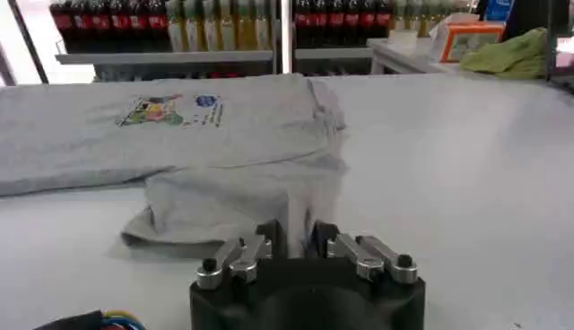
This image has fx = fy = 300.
Q1. In this photo, does the point at column 335, row 70 lie less than 2 meters from the point the shot was taken from?
A1. yes

